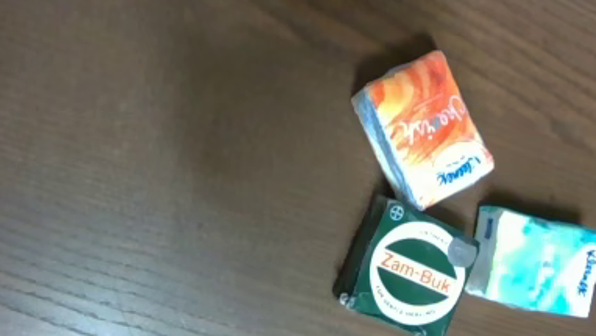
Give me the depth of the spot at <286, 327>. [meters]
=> 0.28m
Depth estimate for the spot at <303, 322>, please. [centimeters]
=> 28cm
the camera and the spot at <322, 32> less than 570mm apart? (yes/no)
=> yes
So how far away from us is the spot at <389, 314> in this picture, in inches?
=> 10in
